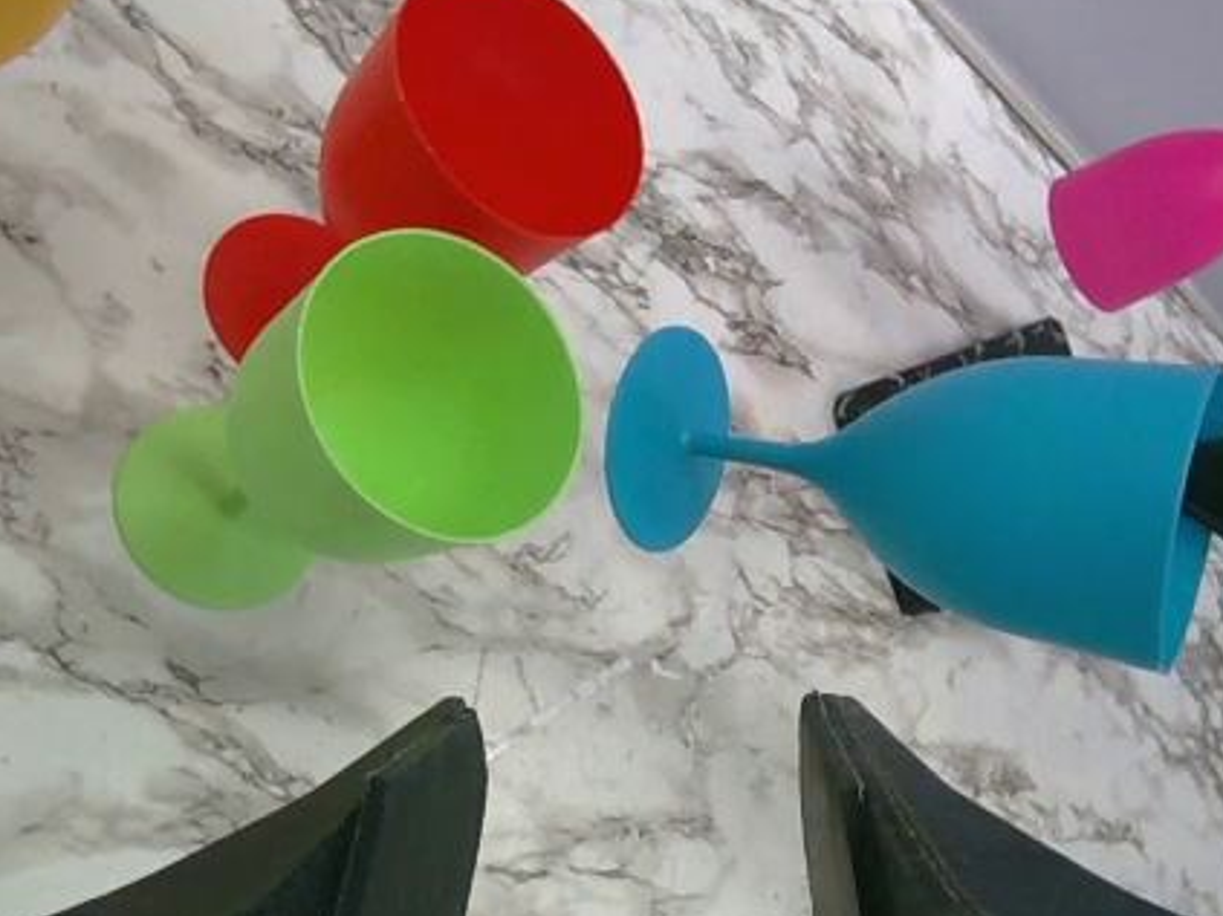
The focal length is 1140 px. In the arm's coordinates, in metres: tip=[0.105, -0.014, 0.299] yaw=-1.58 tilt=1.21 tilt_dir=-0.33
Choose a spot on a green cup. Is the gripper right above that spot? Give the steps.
Green cup: pixel (400, 420)
Going straight down, the gripper lands at: (88, 782)
Error right in the picture ≈ 0.056 m
Error up in the picture ≈ 0.111 m
Picture right, in the arm's axes = (cos(yaw), sin(yaw)) = (cos(-1.58), sin(-1.58)) = (-0.009, -1.000)
Picture up, in the arm's axes = (-sin(yaw), cos(yaw)) = (1.000, -0.009)
Move = error right × picture right + error up × picture up = 0.056 × (-0.009, -1.000) + 0.111 × (1.000, -0.009) = (0.110, -0.057) m
Target = tip + move = (0.105, -0.014) + (0.110, -0.057) = (0.215, -0.071) m
Distance to move = √(0.110² + (-0.057)²) = 0.124 m
Lined up (within 0.02 m)? 0.124 ≥ 0.02, so no
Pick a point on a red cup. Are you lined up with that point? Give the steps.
Red cup: pixel (484, 122)
Going straight down, the gripper lands at: (88, 782)
Error right in the picture ≈ 0.067 m
Error up in the picture ≈ 0.207 m
Picture right, in the arm's axes = (cos(yaw), sin(yaw)) = (cos(-1.58), sin(-1.58)) = (-0.009, -1.000)
Picture up, in the arm's axes = (-sin(yaw), cos(yaw)) = (1.000, -0.009)
Move = error right × picture right + error up × picture up = 0.067 × (-0.009, -1.000) + 0.207 × (1.000, -0.009) = (0.206, -0.069) m
Target = tip + move = (0.105, -0.014) + (0.206, -0.069) = (0.311, -0.083) m
Distance to move = √(0.206² + (-0.069)²) = 0.217 m
Lined up (within 0.02 m)? 0.217 ≥ 0.02, so no
